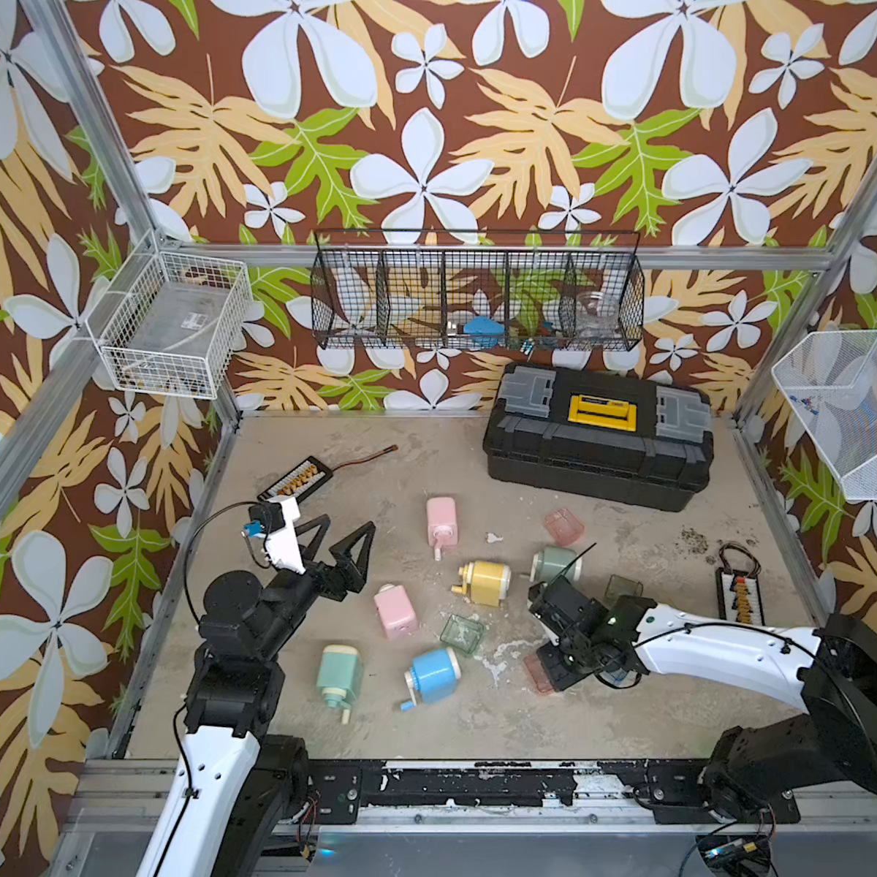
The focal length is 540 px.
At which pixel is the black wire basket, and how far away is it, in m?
(515, 291), 0.992 m
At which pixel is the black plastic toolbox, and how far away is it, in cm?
(626, 438), 95.4 cm
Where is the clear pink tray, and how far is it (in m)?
(565, 529), 1.035 m
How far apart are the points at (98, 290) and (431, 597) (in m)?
0.713
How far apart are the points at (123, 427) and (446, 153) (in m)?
0.678
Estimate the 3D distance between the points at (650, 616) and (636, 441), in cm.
40.9
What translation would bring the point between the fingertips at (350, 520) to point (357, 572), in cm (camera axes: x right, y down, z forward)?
2.2, 5.7, -6.6
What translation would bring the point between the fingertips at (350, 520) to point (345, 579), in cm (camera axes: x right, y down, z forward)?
0.7, 6.6, -6.5
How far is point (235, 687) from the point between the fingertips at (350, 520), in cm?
24.3
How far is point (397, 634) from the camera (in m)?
0.862
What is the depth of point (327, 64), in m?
0.743
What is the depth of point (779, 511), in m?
1.120
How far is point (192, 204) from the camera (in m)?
0.894
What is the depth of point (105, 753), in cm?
83.5
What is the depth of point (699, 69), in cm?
74.5
